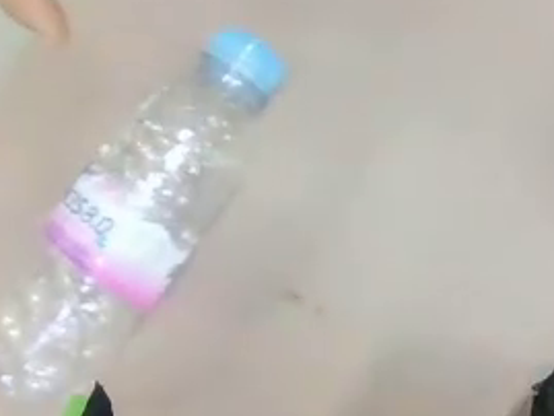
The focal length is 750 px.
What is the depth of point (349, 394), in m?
0.308
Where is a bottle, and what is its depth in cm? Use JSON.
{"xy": [130, 229], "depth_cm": 27.1}
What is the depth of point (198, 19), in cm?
33.4
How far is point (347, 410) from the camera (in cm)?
30.8
